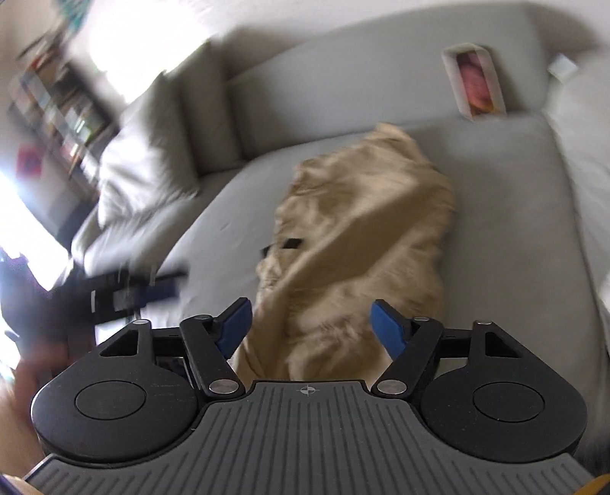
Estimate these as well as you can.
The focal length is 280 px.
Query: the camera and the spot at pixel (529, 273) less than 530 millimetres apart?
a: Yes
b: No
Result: a
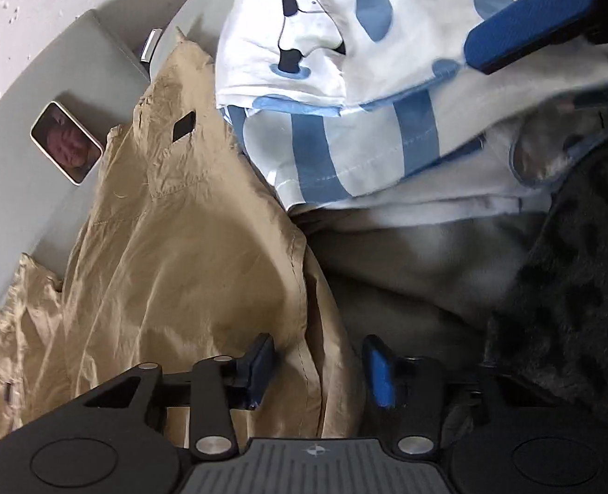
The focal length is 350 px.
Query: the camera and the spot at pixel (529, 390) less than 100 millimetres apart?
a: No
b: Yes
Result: b
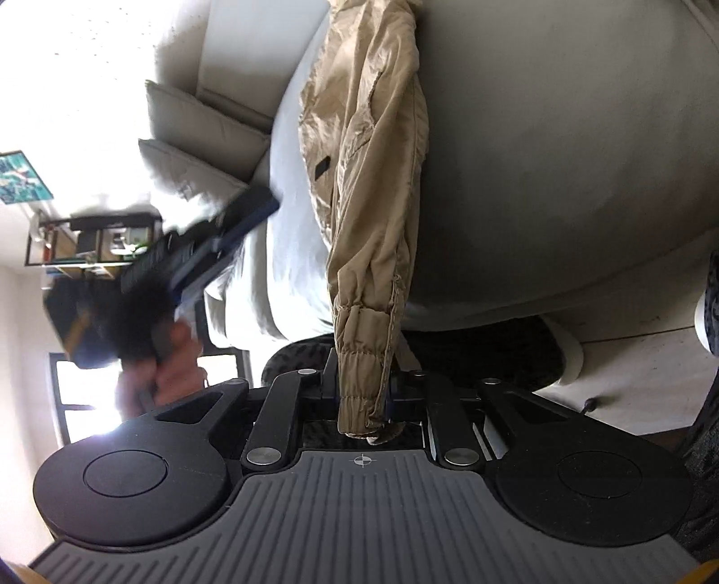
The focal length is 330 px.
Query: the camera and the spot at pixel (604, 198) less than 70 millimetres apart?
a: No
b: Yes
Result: a
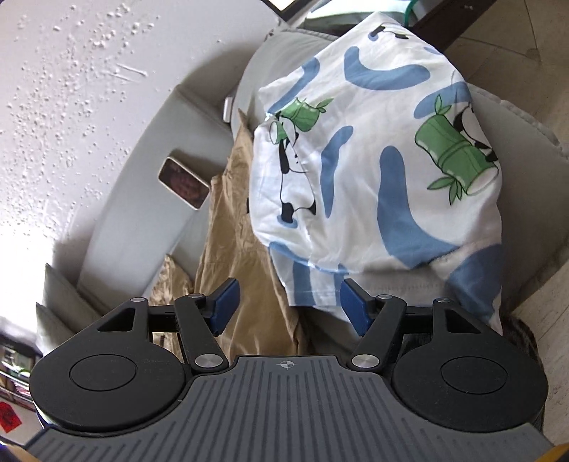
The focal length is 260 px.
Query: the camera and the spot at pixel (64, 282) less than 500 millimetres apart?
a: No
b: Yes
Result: a
